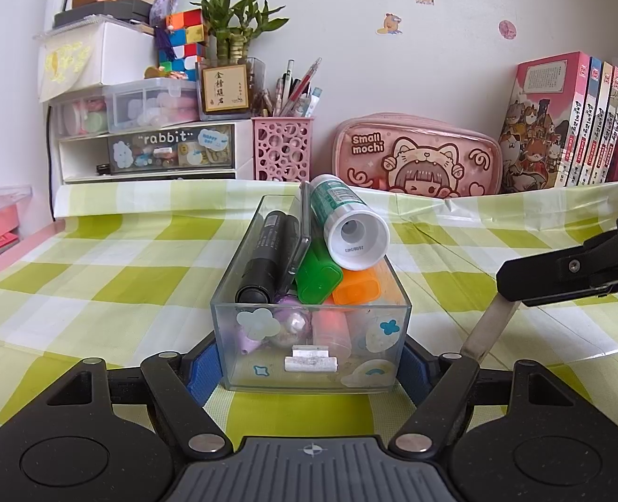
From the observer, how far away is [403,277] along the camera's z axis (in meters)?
0.240

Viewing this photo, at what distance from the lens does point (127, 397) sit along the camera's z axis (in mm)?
86

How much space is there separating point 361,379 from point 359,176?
31.6 centimetres

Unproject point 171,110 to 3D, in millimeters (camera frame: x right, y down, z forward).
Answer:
(-150, -153, 341)

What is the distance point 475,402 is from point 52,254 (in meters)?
0.339

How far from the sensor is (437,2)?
394mm

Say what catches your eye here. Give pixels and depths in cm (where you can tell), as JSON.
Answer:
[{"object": "pink pencil case", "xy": [415, 153], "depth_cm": 39.7}, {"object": "green highlighter", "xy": [317, 275], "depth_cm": 16.1}, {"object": "orange highlighter", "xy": [354, 286], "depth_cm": 16.6}, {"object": "pink pen holder", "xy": [282, 148], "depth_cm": 42.6}, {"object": "strip", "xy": [492, 331]}, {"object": "black marker", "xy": [265, 261], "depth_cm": 17.1}]

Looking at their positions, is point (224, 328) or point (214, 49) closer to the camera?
point (224, 328)

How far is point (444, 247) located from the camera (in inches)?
11.59

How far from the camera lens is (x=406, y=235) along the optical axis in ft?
1.047

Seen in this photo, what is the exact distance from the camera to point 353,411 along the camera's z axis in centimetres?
13.0

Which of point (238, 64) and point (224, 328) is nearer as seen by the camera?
point (224, 328)

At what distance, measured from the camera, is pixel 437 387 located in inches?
3.08

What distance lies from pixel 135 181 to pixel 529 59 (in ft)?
1.904

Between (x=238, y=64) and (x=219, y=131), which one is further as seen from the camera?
(x=238, y=64)

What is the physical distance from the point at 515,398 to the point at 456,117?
491mm

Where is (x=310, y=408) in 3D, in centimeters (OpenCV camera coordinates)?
(0.0, 6.3, 13.2)

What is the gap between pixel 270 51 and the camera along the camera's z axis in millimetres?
434
